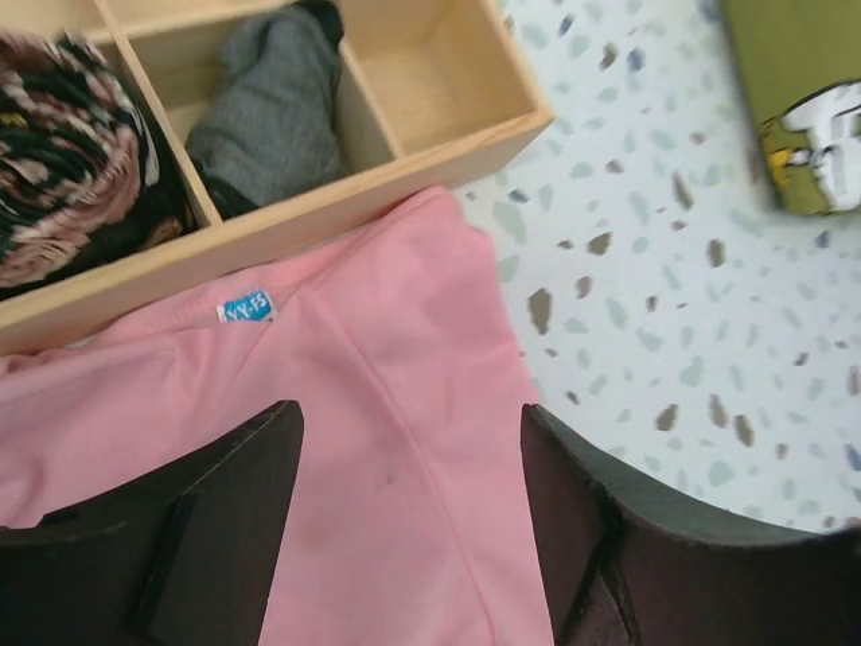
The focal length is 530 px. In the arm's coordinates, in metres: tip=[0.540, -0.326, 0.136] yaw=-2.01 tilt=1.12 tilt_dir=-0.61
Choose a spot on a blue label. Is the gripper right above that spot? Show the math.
Blue label: pixel (256, 306)
Spot straight below the gripper: (349, 430)
Error right in the picture ≈ -0.044 m
Error up in the picture ≈ 0.051 m
Picture right, in the arm's axes = (cos(yaw), sin(yaw)) = (cos(-2.01), sin(-2.01)) = (-0.425, -0.905)
Picture up, in the arm's axes = (-sin(yaw), cos(yaw)) = (0.905, -0.425)
Move = error right × picture right + error up × picture up = -0.044 × (-0.425, -0.905) + 0.051 × (0.905, -0.425) = (0.065, 0.018) m
Goal = tip + move = (0.540, -0.326) + (0.065, 0.018) = (0.605, -0.308) m
Distance to move = √(0.065² + 0.018²) = 0.067 m
Lined up (within 0.02 m)? 0.067 ≥ 0.02, so no
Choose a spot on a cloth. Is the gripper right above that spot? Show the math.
Cloth: pixel (261, 147)
Spot straight below the gripper: (349, 430)
Error right in the picture ≈ -0.047 m
Error up in the picture ≈ 0.098 m
Picture right, in the arm's axes = (cos(yaw), sin(yaw)) = (cos(-2.01), sin(-2.01)) = (-0.425, -0.905)
Picture up, in the arm's axes = (-sin(yaw), cos(yaw)) = (0.905, -0.425)
Move = error right × picture right + error up × picture up = -0.047 × (-0.425, -0.905) + 0.098 × (0.905, -0.425) = (0.109, 0.001) m
Goal = tip + move = (0.540, -0.326) + (0.109, 0.001) = (0.649, -0.325) m
Distance to move = √(0.109² + 0.001²) = 0.109 m
Lined up (within 0.02 m)? 0.109 ≥ 0.02, so no
